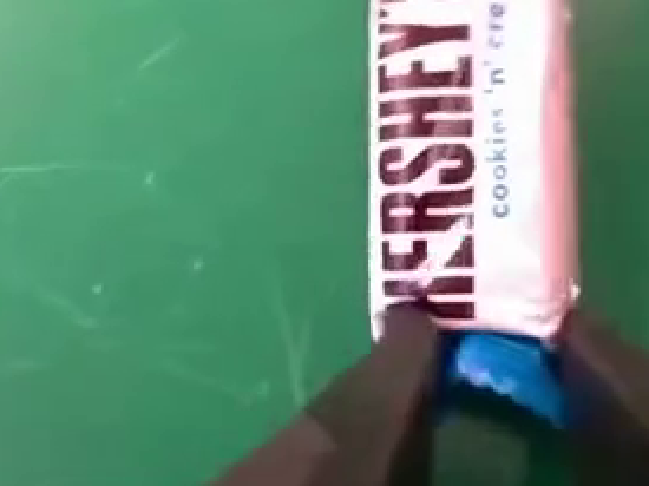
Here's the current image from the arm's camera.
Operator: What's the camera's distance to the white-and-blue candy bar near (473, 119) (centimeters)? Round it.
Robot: approx. 10 centimeters
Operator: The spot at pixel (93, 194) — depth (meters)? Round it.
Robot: approx. 0.12 meters
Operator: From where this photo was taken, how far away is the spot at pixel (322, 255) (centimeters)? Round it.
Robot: approx. 11 centimeters
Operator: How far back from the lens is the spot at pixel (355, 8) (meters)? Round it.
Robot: approx. 0.12 meters
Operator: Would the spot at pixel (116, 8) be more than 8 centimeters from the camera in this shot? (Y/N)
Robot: Y
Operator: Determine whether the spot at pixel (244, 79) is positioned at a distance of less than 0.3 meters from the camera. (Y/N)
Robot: Y
